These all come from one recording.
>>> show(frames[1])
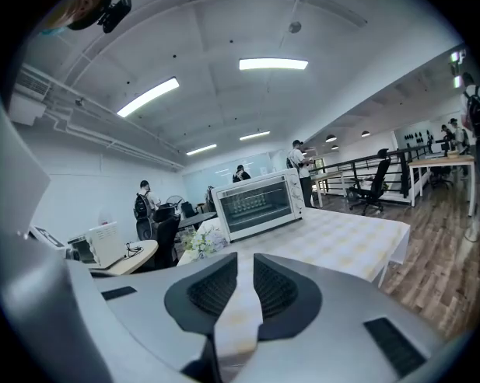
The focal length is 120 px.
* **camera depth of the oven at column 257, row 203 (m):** 0.58
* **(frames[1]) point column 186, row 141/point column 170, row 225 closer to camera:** point column 170, row 225
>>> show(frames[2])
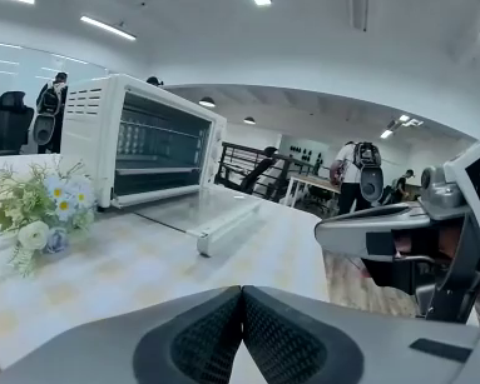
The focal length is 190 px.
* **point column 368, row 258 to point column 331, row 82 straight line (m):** 3.67
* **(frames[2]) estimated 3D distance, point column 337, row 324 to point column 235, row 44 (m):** 4.56
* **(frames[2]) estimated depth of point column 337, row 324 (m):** 0.06
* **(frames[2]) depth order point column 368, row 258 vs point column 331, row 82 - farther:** point column 331, row 82
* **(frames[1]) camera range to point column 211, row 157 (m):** 5.53
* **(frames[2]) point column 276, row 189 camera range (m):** 3.49
